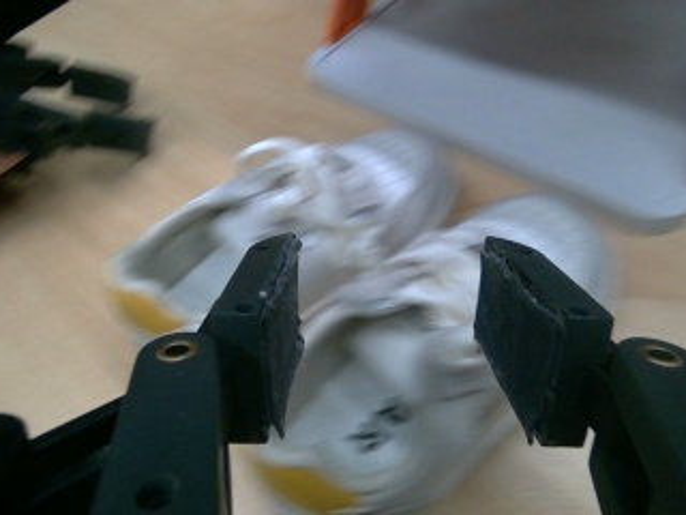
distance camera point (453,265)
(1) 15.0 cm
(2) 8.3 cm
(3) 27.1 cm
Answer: 1
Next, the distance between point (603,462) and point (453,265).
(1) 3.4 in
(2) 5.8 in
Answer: 1
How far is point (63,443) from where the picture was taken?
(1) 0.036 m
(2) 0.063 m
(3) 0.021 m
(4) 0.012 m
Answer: 2
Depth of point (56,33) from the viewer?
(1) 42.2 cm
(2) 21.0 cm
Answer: 1
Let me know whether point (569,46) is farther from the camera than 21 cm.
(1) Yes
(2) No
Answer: 1
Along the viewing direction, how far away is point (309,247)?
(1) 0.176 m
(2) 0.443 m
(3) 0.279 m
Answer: 1
